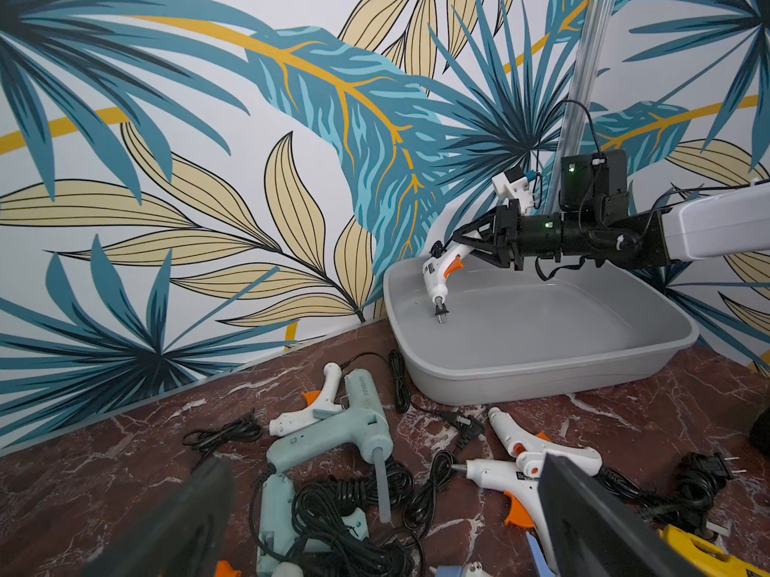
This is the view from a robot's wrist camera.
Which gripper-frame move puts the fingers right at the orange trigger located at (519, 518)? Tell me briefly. Move 14.6 cm right, 28.4 cm down and 14.7 cm forward.
